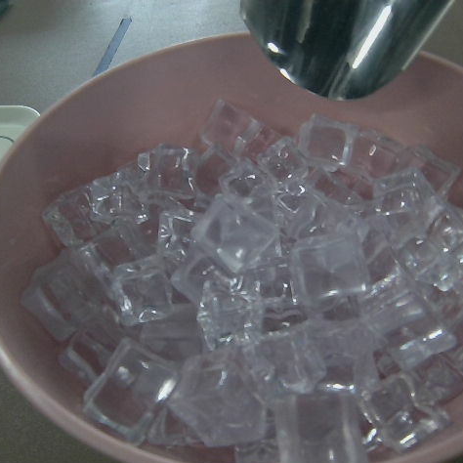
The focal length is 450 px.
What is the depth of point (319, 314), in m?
0.166
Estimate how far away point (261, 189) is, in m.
0.201
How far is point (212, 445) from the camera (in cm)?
13.8
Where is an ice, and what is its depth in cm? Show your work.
Location: (124, 399)
Endpoints: (103, 373), (161, 408)
Size in pixels = sqrt((161 - 103)^2 + (408 - 373)^2) = 68 px
Physical size ≈ 2.1 cm
Distance = focal length * physical size / size in pixels = 450 * 2.1 / 68 = 13.9 cm
